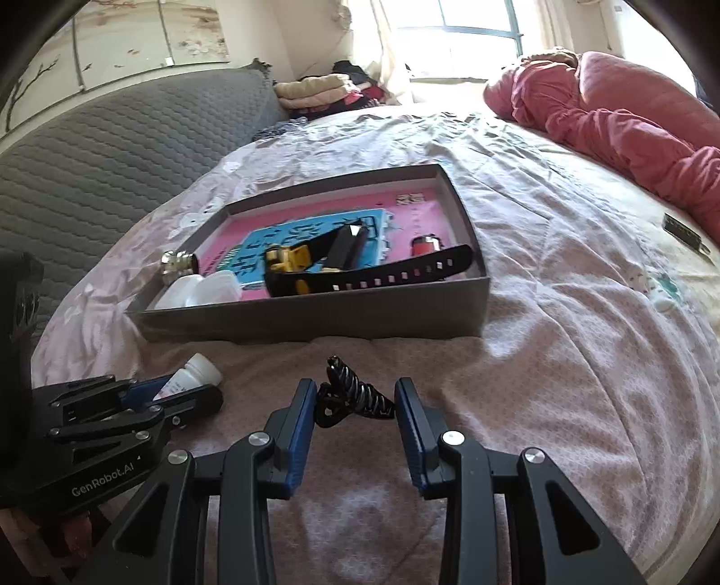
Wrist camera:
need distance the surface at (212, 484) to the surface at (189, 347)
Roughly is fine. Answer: Approximately 6 in.
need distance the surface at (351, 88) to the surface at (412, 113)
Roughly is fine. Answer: Approximately 41 in.
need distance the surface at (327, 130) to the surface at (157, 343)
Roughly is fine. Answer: Approximately 34 in.
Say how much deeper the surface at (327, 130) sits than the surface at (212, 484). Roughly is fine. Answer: That's about 28 in.
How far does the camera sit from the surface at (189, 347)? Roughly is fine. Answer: I'd say 8 in.
